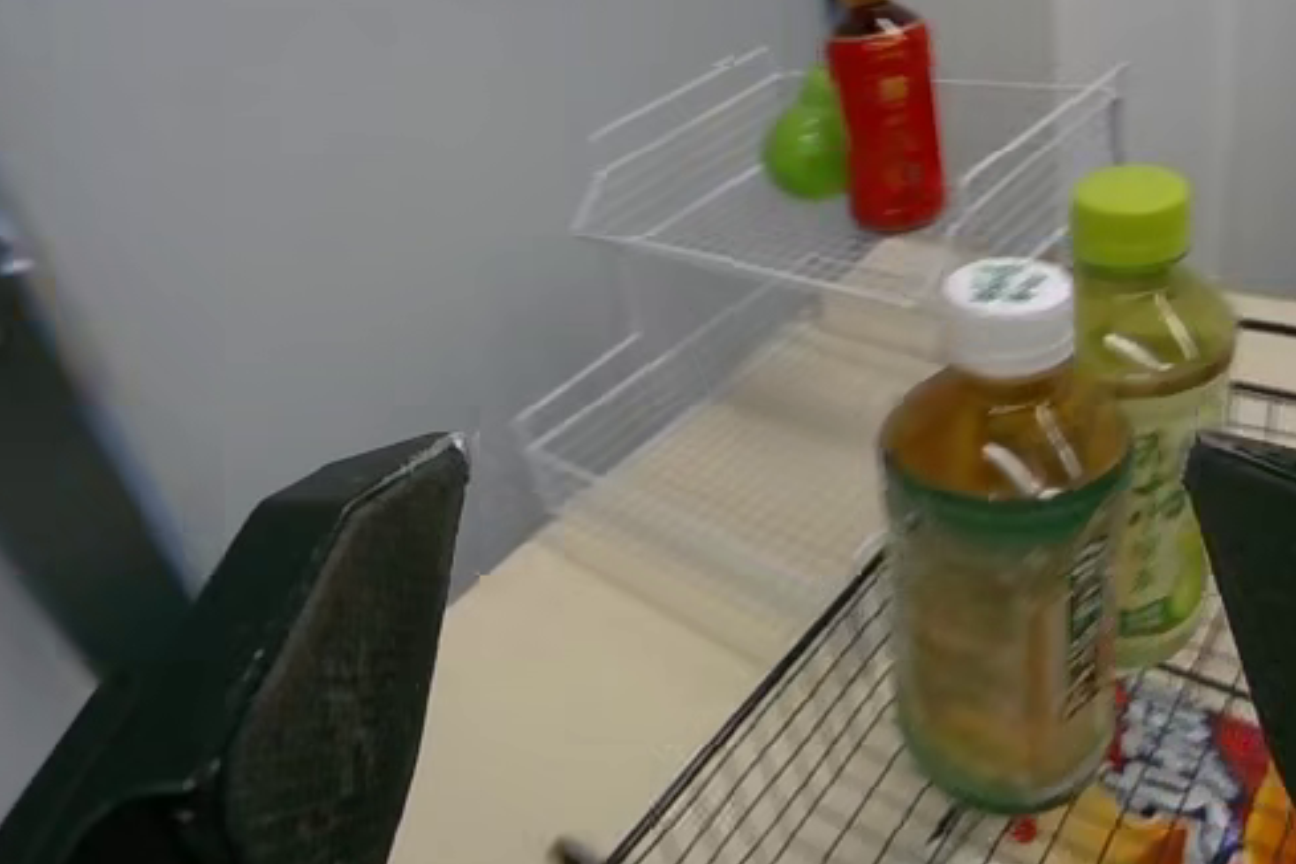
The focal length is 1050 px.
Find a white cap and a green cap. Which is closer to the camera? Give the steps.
White cap: pixel (1008, 308), depth: about 22.9 cm
Green cap: pixel (1133, 205), depth: about 26.7 cm
Comparison: 22.9 < 26.7
Answer: white cap
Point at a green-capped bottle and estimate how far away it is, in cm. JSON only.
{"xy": [1154, 329], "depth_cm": 27.7}
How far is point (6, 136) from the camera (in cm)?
55.2
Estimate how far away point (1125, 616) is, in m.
0.314
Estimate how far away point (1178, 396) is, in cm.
27.8
